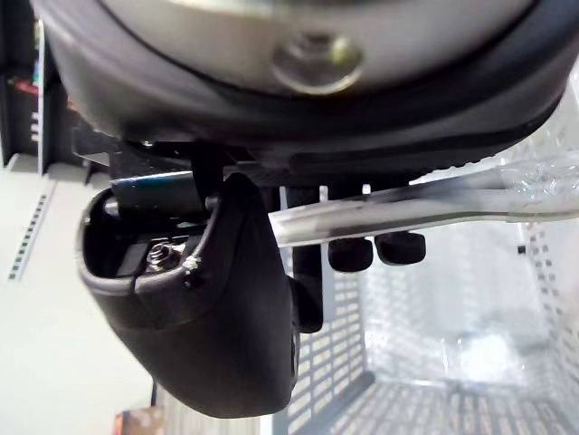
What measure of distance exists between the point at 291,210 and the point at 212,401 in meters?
0.066

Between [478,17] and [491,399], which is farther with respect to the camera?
[491,399]

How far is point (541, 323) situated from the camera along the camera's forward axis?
27.7 centimetres

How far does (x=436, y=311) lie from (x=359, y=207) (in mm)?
302

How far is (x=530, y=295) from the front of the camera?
0.287 metres

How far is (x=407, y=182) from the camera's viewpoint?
0.347 feet

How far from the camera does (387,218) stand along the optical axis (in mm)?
99

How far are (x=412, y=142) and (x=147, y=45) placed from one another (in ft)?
0.173

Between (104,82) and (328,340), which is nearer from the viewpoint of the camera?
(104,82)

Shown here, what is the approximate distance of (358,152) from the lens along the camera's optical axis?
0.063 meters

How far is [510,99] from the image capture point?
2.07 inches

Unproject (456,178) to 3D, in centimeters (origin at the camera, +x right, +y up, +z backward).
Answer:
(5.7, 1.5, -9.6)

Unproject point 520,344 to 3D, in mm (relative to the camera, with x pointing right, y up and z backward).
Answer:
(239, -130, -286)

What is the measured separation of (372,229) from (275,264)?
0.047m

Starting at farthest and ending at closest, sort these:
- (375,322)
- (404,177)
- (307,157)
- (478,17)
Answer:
1. (375,322)
2. (404,177)
3. (307,157)
4. (478,17)

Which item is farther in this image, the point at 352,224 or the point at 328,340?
the point at 328,340

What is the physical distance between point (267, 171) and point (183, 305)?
40 mm

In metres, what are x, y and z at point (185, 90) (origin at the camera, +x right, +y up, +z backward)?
(-0.018, 0.022, -0.046)

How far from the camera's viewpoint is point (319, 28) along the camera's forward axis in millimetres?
41

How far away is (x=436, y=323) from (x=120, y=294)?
1.209ft

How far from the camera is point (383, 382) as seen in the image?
343mm

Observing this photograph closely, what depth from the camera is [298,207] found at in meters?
0.107

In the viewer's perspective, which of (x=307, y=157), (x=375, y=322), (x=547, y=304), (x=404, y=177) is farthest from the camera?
(x=375, y=322)
